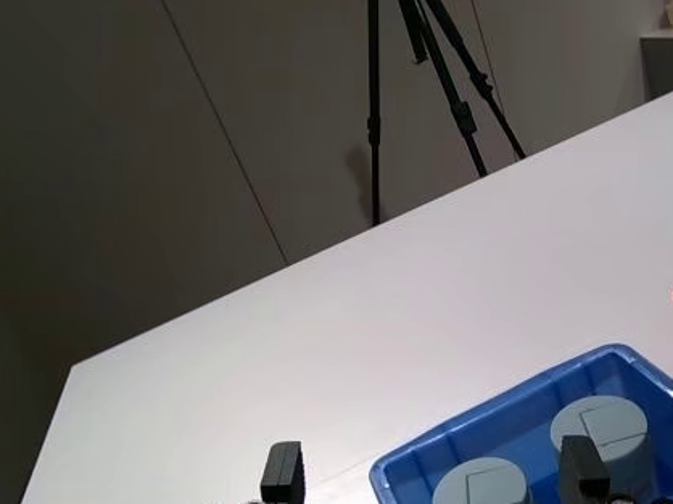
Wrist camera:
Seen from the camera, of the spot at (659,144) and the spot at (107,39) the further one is the spot at (107,39).
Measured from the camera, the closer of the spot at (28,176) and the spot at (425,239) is the spot at (425,239).
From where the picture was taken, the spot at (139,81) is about 2.57m away.
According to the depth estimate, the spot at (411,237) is 0.88m from the camera.
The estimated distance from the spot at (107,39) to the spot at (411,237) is 2.03m.
